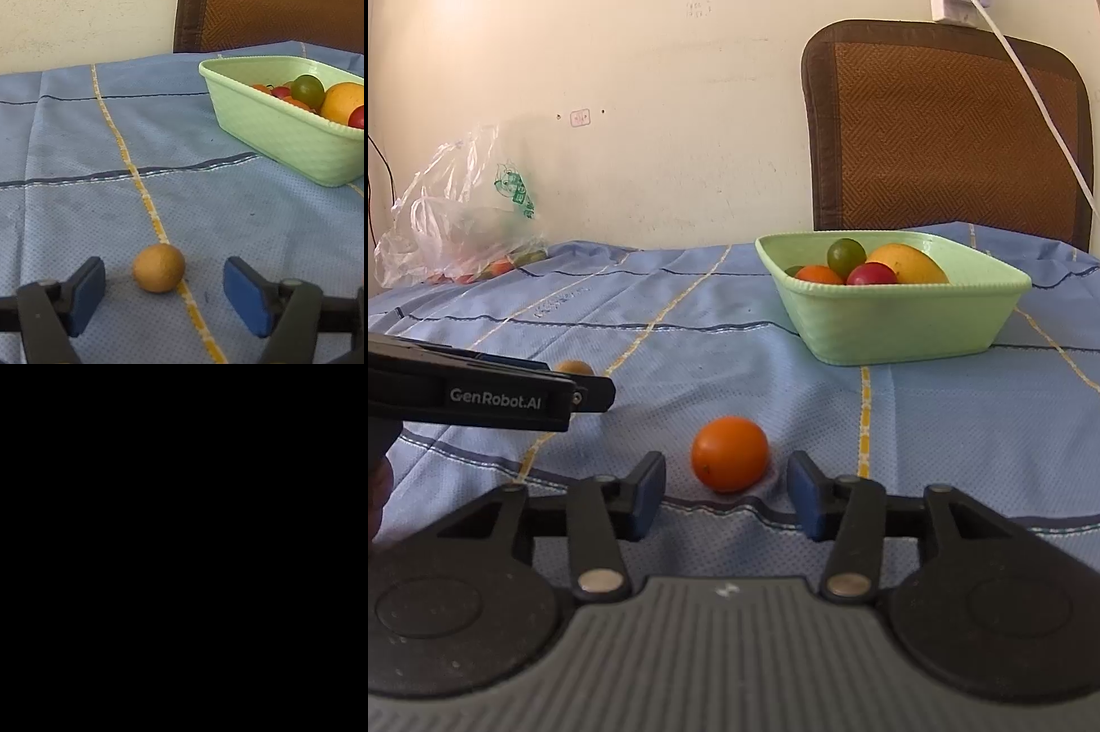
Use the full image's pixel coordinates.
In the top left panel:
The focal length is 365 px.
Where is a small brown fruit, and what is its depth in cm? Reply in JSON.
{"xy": [159, 268], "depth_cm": 15.3}
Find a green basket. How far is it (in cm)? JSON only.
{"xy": [297, 147], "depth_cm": 24.3}
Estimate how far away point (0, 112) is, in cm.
32.3
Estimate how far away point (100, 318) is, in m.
0.15
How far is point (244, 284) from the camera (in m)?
0.12
